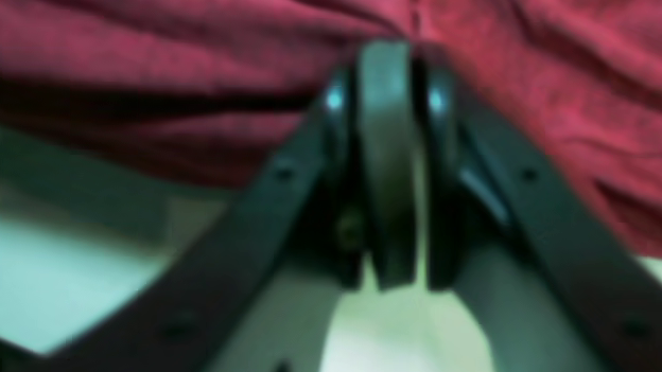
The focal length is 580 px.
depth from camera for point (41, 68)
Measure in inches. 6.7 inches
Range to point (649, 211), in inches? 6.5 inches
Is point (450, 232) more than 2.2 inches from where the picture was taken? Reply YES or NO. YES
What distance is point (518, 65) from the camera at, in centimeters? 18.1 centimeters
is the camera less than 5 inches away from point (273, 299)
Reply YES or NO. YES
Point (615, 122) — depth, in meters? 0.174 meters
